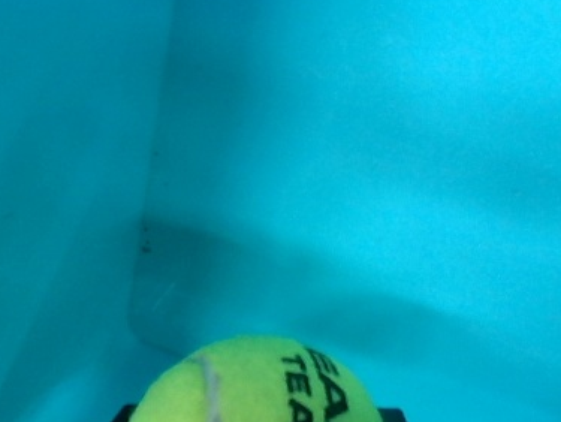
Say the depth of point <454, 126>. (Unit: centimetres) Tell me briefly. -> The estimated depth of point <454, 126> from the camera is 16.3 centimetres.
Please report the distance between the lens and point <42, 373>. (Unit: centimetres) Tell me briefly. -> From where the picture was taken, point <42, 373> is about 17.5 centimetres away.
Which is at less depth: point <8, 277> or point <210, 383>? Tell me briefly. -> Weighing point <8, 277> against point <210, 383> for camera distance, the nearer is point <210, 383>.
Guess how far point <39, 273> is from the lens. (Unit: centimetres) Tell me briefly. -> Along the camera's viewing axis, point <39, 273> is 15.5 centimetres out.
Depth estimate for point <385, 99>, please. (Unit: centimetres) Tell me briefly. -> Point <385, 99> has a depth from the camera of 16.5 centimetres.
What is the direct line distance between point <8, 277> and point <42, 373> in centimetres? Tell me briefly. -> Taking depth into account, point <8, 277> and point <42, 373> are 4.7 centimetres apart.
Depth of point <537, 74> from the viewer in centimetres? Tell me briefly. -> The depth of point <537, 74> is 15.2 centimetres.
